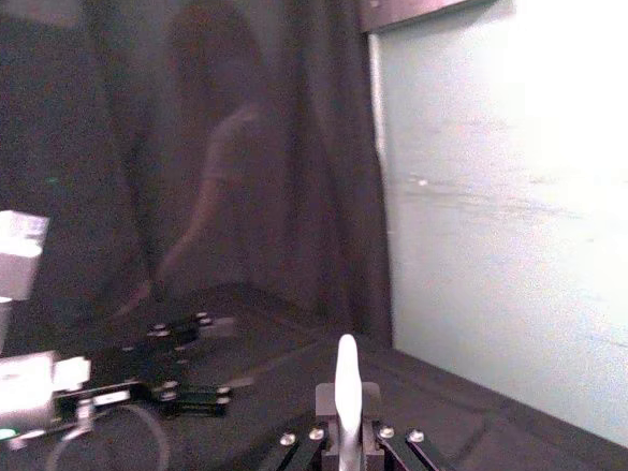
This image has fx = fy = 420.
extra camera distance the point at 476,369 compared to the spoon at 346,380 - 678 mm
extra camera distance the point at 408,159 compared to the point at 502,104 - 162 mm
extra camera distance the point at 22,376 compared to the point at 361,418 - 168 mm
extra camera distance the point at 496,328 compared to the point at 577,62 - 188 mm
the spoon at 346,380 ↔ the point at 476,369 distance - 775 mm
